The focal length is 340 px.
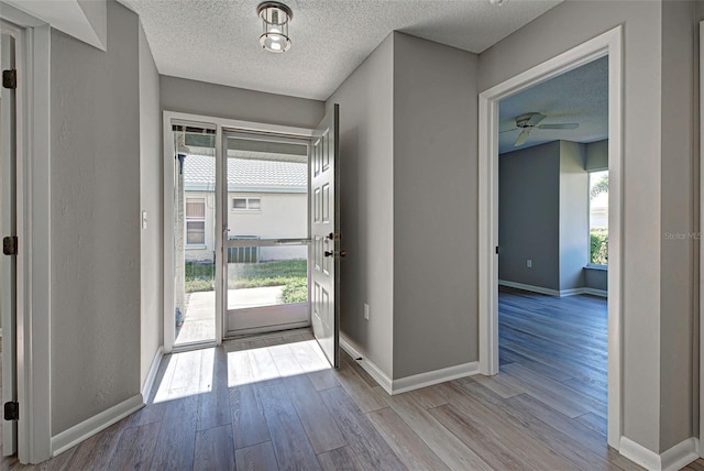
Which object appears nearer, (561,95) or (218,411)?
(218,411)

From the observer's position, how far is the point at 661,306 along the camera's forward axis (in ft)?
5.05

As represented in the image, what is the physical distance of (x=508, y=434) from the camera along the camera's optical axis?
5.99 feet

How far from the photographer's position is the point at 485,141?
2.49 meters

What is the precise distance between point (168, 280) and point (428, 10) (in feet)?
9.51

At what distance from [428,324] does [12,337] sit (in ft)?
7.67

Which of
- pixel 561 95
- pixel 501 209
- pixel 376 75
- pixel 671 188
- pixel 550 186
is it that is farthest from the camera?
pixel 501 209

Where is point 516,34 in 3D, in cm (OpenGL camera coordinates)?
(110, 135, -226)

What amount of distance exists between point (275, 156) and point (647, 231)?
3.05 metres

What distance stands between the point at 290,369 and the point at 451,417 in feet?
4.12

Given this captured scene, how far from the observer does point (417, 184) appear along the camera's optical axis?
2.35 m

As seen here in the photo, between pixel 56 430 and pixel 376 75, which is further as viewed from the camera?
pixel 376 75

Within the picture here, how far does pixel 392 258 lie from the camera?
7.53 ft

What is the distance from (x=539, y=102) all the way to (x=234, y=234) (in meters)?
3.66

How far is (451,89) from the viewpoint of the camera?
2.46 meters

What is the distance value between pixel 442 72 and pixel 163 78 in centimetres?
237

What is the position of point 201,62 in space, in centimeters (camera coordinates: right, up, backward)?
(-120, 139, -270)

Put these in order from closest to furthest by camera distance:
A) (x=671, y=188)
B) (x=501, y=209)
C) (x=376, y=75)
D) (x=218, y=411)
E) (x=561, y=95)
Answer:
1. (x=671, y=188)
2. (x=218, y=411)
3. (x=376, y=75)
4. (x=561, y=95)
5. (x=501, y=209)

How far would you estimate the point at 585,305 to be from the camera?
15.7 feet

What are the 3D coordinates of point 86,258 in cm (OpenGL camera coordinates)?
(-144, -12, -183)

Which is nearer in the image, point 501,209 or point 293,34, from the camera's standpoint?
point 293,34

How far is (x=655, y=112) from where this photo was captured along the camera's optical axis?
60.3 inches

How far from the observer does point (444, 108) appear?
2.44 m
